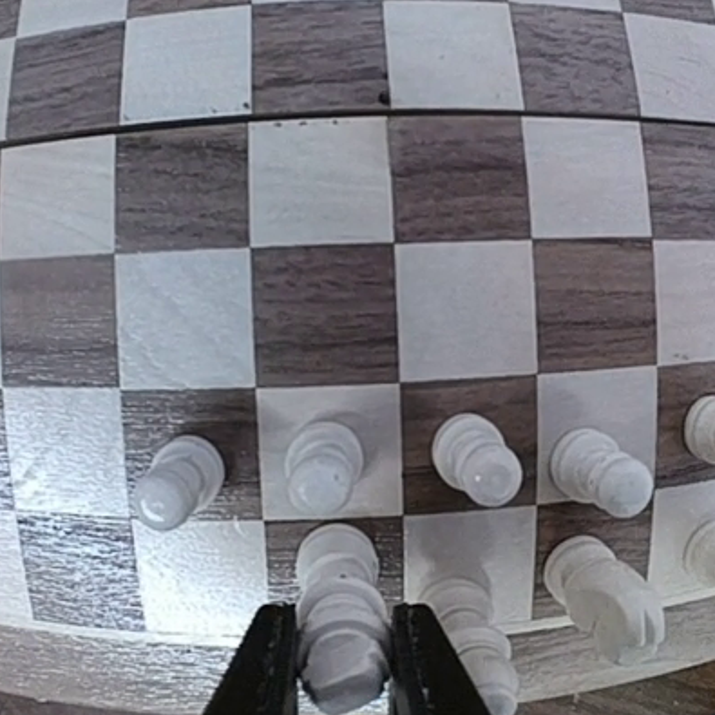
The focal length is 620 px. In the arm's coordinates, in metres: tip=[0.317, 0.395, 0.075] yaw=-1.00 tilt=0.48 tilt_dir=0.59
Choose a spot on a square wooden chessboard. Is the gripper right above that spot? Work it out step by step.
Square wooden chessboard: pixel (386, 176)
Spot straight below the gripper: (343, 635)
Error right in the picture ~ 0.010 m
Error up in the picture ~ 0.085 m
Picture right, in the arm's axes = (cos(yaw), sin(yaw)) = (cos(-1.00), sin(-1.00)) = (0.540, -0.841)
Picture up, in the arm's axes = (-sin(yaw), cos(yaw)) = (0.841, 0.540)
Move = error right * picture right + error up * picture up = 0.010 * (0.540, -0.841) + 0.085 * (0.841, 0.540) = (0.077, 0.037) m
New position = tip + move = (0.317, 0.395) + (0.077, 0.037) = (0.394, 0.432) m
Distance to move = sqrt(0.077**2 + 0.037**2) = 0.085 m
Lined up (within 0.02 m)? 0.085 >= 0.02, so no
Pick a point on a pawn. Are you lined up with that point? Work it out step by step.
Pawn: pixel (181, 482)
Spot straight below the gripper: (343, 635)
Error right in the picture ~ -0.030 m
Error up in the picture ~ 0.024 m
Picture right, in the arm's axes = (cos(yaw), sin(yaw)) = (cos(-1.00), sin(-1.00)) = (0.540, -0.841)
Picture up, in the arm's axes = (-sin(yaw), cos(yaw)) = (0.841, 0.540)
Move = error right * picture right + error up * picture up = -0.030 * (0.540, -0.841) + 0.024 * (0.841, 0.540) = (0.004, 0.038) m
New position = tip + move = (0.317, 0.395) + (0.004, 0.038) = (0.321, 0.433) m
Distance to move = sqrt(0.004**2 + 0.038**2) = 0.038 m
Lined up (within 0.02 m)? 0.038 >= 0.02, so no
